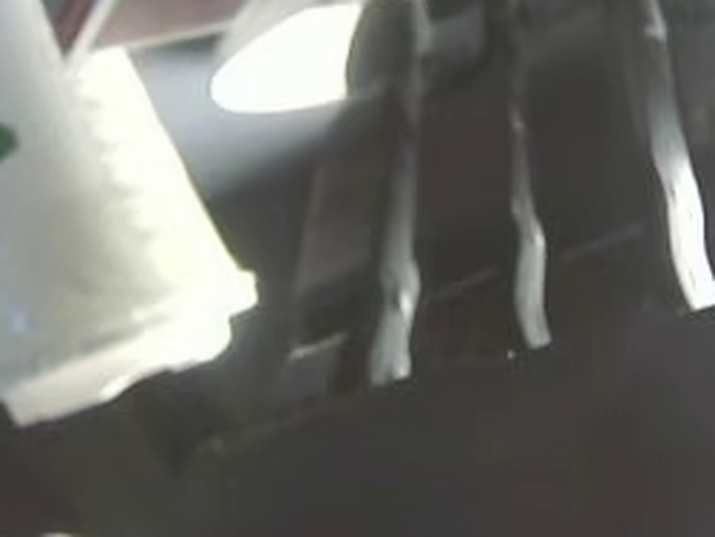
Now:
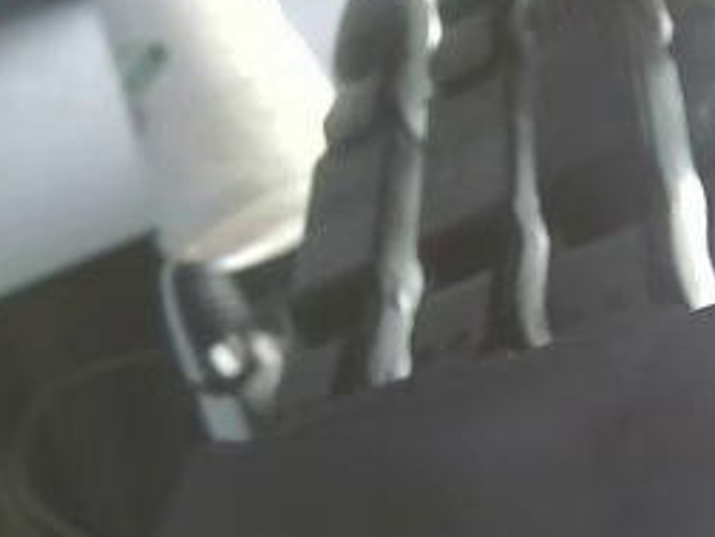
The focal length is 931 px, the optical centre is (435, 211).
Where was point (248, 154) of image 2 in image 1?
[115, 283]
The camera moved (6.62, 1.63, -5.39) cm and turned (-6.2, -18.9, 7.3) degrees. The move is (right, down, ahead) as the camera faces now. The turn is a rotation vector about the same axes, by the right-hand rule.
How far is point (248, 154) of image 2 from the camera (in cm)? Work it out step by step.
In image 1: (115, 283)
Lens distortion: small
Corrected for the turn = (115, 283) rotated by (6.2, 18.9, -7.3) degrees = (439, 199)
Shift in x = 439 - 248 = 191 px
Pixels from centre = 439 - 435 = 4 px
Depth = (focal length × move right - pixels from centre × move ahead) / shift = (931 × 6.62 - 4 × (-5.39)) / 191 = (6163.22 - (-21.56)) / 191 = 6184.78 / 191 = 32.4 cm
